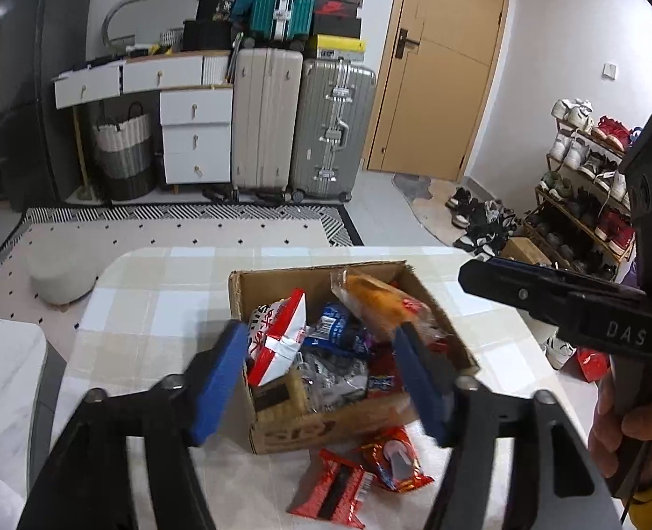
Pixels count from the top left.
nearest to cam (the spot at (397, 192)|the box at (347, 427)):
The box at (347, 427)
the spot at (386, 374) z-depth:
10.0 inches
the spot at (397, 192) to the box at (347, 427) dist:
76.4 inches
the spot at (520, 82) depth value:
60.2 inches
the spot at (387, 10) range from camera:
52.7 inches
deeper of the spot at (306, 120) and the spot at (202, 67):
The spot at (306, 120)
est. distance the spot at (520, 82) to the spot at (387, 10):
46.3 inches
d(the spot at (386, 374), the spot at (202, 67)):
56.5 inches
